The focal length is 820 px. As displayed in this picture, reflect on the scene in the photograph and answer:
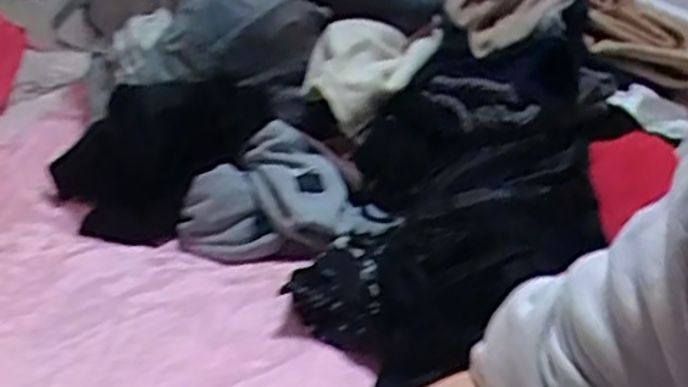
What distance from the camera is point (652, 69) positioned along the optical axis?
4.620ft

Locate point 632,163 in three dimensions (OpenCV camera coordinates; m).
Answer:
(0.365, -0.038, 1.031)

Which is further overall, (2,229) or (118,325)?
(2,229)

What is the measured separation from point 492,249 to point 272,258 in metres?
0.31

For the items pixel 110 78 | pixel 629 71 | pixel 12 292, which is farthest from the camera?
pixel 110 78

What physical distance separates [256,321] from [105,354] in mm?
164

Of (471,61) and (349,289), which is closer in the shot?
(349,289)

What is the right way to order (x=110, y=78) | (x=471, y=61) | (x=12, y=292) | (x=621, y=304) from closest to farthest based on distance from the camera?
(x=621, y=304) < (x=12, y=292) < (x=471, y=61) < (x=110, y=78)

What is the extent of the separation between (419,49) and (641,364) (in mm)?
1021

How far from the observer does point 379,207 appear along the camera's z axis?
3.579 feet

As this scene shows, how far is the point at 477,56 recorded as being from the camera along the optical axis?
1262 millimetres

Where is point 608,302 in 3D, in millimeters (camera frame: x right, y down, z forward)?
(110, 46, 340)

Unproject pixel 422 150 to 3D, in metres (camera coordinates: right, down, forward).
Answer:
(0.109, -0.060, 1.138)

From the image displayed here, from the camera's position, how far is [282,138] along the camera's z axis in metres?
1.12

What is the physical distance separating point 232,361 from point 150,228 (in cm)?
30.5

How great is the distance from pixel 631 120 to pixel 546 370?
1.04 meters

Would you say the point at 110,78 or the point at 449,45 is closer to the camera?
the point at 449,45

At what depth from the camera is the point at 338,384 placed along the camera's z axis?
81.5cm

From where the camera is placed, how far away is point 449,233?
2.835 ft

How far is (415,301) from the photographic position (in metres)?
0.85

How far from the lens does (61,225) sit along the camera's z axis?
3.725 feet

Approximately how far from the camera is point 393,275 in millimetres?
886

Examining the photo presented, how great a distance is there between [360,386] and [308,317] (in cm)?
11.7
